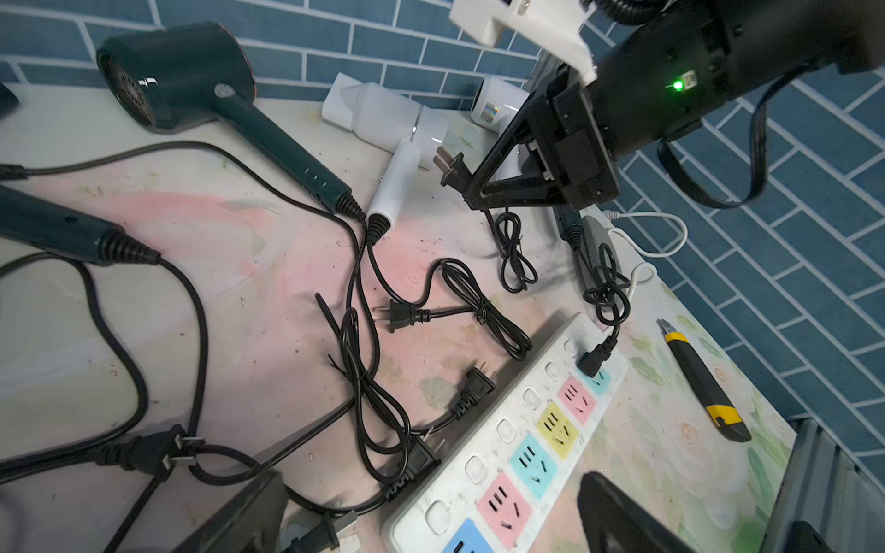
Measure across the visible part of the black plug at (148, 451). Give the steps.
Real span ≈ 2.4 cm
Endpoints: (144, 436), (156, 477)
Apparent span = √((156 - 144)² + (477 - 436)²) = 43 px
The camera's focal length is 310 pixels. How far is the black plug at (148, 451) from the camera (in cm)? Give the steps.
Distance from the camera = focal length × real span / apparent span = 310 × 2.4 / 43 = 17.3 cm
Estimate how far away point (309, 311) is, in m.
0.273
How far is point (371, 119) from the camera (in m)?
0.382
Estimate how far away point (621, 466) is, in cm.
30.8
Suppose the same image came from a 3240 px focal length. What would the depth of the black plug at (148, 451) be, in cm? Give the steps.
Distance from the camera = focal length × real span / apparent span = 3240 × 2.4 / 43 = 180.8 cm
